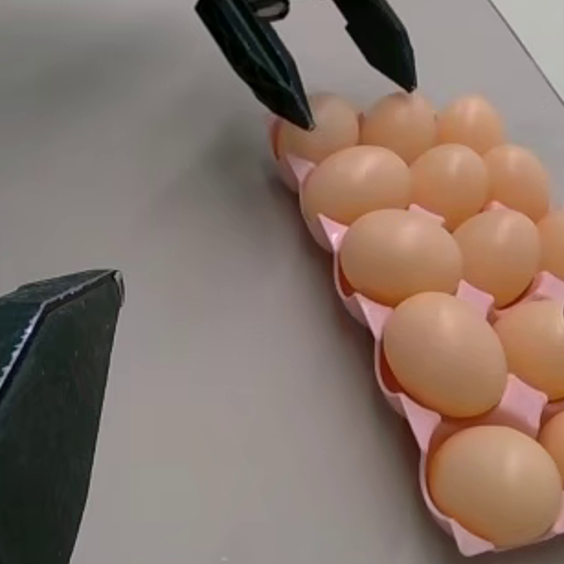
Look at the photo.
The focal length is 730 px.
[request] To be placed on the corner egg, does the egg carton at x=524, y=405 have to go down or up in the frame?
[reply] up
[request] is the egg carton at x=524, y=405 left or right of the corner egg in this picture?
[reply] right
[request] Is the corner egg narrow enough for gripper fingers that max out at 0.02 metres?
[reply] No
